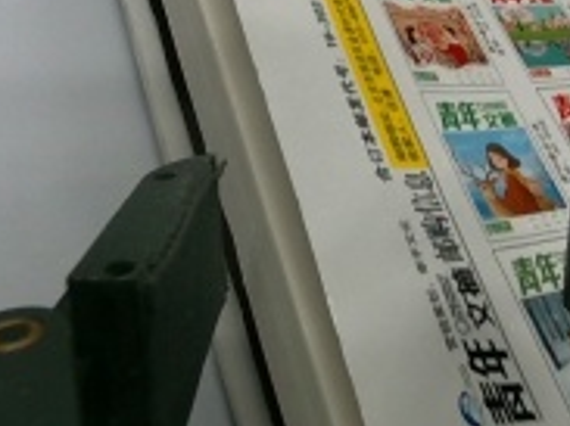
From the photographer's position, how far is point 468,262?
0.134 metres

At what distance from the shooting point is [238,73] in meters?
0.141

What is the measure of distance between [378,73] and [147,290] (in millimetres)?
97

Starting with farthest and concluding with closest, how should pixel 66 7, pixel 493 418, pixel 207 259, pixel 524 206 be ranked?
pixel 66 7, pixel 524 206, pixel 493 418, pixel 207 259

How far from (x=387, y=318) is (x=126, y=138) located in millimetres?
74

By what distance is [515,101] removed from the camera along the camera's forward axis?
16.1 cm

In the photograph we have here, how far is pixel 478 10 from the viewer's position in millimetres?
173

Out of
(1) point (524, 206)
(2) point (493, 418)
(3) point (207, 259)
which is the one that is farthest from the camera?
(1) point (524, 206)

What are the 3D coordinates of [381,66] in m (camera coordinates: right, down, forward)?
(0.022, -0.033, 0.151)

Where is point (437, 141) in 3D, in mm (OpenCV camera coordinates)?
(34, -16, 147)

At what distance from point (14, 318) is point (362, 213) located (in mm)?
75

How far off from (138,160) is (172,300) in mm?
84

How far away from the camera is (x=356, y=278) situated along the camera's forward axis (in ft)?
0.407

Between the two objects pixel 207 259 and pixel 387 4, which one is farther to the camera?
pixel 387 4

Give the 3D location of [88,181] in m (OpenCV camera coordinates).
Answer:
(-0.042, -0.007, 0.149)

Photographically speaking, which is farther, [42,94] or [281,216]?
[42,94]

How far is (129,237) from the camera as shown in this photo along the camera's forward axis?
0.077 m

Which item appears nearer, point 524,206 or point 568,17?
point 524,206

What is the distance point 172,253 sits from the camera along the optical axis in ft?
0.247

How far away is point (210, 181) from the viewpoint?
0.092 m

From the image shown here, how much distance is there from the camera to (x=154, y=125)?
0.524 ft

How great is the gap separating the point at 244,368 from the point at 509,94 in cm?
9.1

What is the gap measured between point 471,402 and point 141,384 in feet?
0.228
